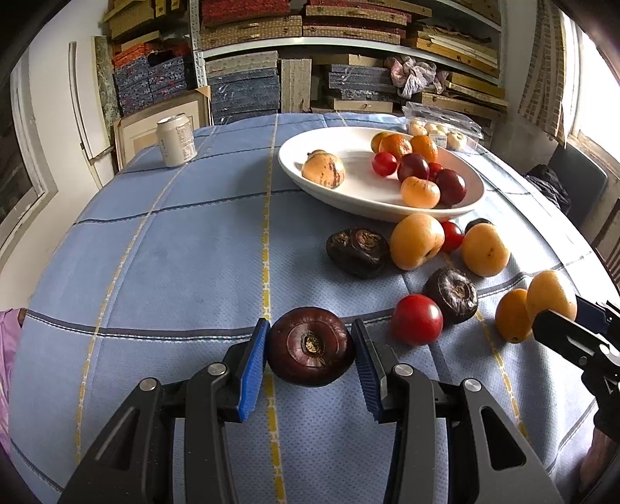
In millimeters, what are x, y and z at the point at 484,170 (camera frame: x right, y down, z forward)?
(332, -179, 340)

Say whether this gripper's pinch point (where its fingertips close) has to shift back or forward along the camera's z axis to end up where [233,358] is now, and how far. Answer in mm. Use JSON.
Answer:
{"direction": "back", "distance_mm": 44}

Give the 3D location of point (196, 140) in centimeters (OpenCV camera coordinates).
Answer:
(-26.2, -28.2, 44.7)

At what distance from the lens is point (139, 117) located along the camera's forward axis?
0.901 metres

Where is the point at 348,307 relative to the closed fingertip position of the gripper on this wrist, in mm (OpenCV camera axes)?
(26, -5, 29)

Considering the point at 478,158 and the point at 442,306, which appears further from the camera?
the point at 478,158

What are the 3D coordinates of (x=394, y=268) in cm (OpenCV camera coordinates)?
(6.6, 0.3, 18.1)

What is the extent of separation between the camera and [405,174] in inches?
9.42

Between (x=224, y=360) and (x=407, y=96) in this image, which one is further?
(x=407, y=96)

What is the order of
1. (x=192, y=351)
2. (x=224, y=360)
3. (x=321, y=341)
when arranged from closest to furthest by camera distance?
(x=224, y=360) < (x=321, y=341) < (x=192, y=351)

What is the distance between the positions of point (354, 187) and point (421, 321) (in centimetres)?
17.4

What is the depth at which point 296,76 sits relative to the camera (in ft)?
3.273

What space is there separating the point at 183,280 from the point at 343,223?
0.150m

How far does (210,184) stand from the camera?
0.284 m

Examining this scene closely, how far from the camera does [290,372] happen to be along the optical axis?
9.9 centimetres

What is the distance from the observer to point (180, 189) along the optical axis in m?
0.282

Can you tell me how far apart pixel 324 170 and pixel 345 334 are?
0.167 m

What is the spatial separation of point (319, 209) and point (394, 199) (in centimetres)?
8.2

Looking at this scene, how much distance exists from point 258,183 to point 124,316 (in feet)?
0.690

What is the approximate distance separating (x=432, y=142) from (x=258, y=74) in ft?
3.847

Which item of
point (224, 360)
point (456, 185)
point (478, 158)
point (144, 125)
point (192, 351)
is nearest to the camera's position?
point (224, 360)

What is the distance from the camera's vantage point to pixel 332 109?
3.724 feet

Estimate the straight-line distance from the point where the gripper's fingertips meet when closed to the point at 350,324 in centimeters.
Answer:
3.3

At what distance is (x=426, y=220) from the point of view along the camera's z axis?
0.157 meters

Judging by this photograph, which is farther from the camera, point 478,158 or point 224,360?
point 478,158

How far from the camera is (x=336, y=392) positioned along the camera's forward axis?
12.1cm

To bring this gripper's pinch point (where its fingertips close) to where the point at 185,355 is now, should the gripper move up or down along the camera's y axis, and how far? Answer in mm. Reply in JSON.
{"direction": "down", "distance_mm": 26}
